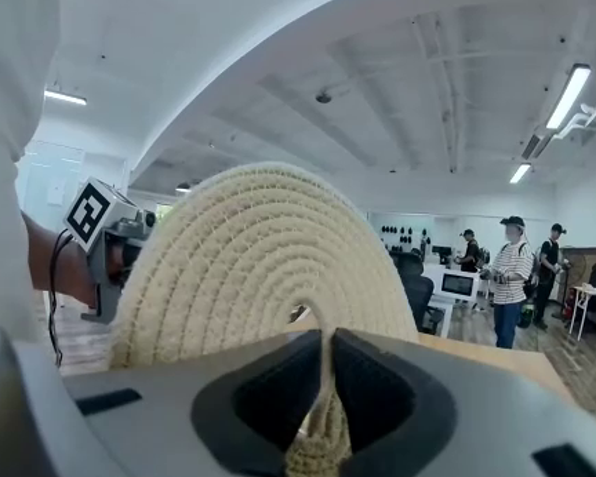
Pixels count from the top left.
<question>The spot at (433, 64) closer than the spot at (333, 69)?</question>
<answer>Yep</answer>
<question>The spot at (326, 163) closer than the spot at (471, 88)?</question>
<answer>Nope</answer>
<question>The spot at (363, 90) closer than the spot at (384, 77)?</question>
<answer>Nope</answer>
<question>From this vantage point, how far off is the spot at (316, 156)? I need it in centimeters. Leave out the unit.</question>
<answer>586</answer>
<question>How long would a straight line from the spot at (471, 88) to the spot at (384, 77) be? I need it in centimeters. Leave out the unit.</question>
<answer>128</answer>
